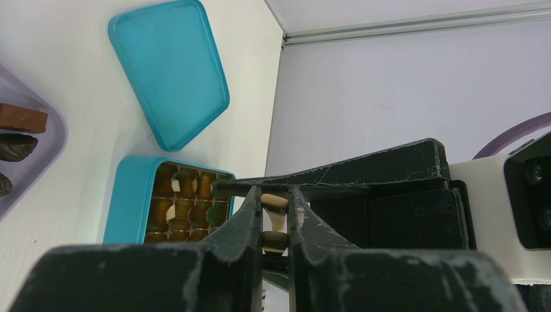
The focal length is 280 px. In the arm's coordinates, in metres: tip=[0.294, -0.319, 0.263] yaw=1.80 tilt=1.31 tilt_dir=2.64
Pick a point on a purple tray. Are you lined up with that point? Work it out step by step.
Purple tray: pixel (23, 171)
Going straight down, the gripper lands at: (232, 188)
Error right in the image ≈ 0.009 m, after correcting for the viewing angle (in raw pixels, the point is left of the landing spot)
Error up in the image ≈ -0.001 m
Image right, in the arm's axes = (cos(yaw), sin(yaw)) = (cos(1.80), sin(1.80)) = (-0.227, 0.974)
Image up, in the arm's axes = (-sin(yaw), cos(yaw)) = (-0.974, -0.227)
Move = error right × image right + error up × image up = 0.009 × (-0.227, 0.974) + (-0.001) × (-0.974, -0.227) = (-0.001, 0.009) m
Target = tip + move = (0.294, -0.319) + (-0.001, 0.009) = (0.293, -0.310) m
Length of the move = √((-0.001)² + 0.009²) = 0.009 m
Lined up (within 0.02 m)? 0.009 < 0.02, so yes
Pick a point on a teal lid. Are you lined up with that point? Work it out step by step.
Teal lid: pixel (159, 34)
Going straight down, the gripper lands at: (232, 188)
Error right in the image ≈ 0.169 m, after correcting for the viewing angle (in raw pixels, the point is left of the landing spot)
Error up in the image ≈ 0.168 m
Image right, in the arm's axes = (cos(yaw), sin(yaw)) = (cos(1.80), sin(1.80)) = (-0.227, 0.974)
Image up, in the arm's axes = (-sin(yaw), cos(yaw)) = (-0.974, -0.227)
Move = error right × image right + error up × image up = 0.169 × (-0.227, 0.974) + 0.168 × (-0.974, -0.227) = (-0.202, 0.126) m
Target = tip + move = (0.294, -0.319) + (-0.202, 0.126) = (0.092, -0.193) m
Length of the move = √((-0.202)² + 0.126²) = 0.238 m
Lined up (within 0.02 m)? 0.238 ≥ 0.02, so no
